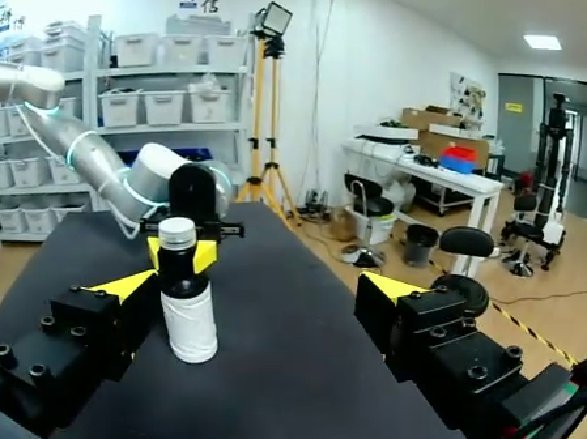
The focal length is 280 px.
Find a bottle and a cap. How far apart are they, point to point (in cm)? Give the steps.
Bottle: pixel (186, 290), depth ≈ 27.7 cm
Cap: pixel (178, 231), depth ≈ 27.1 cm
Difference across the image ≈ 6.8 cm
Depth difference = 27.7 − 27.1 = 0.6 cm
Total distance = √(difference across the image² + depth difference²) = √(6.8² + 0.6²) = 6.8 cm
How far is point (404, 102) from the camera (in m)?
2.964
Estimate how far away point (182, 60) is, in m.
1.772
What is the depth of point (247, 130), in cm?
206.9
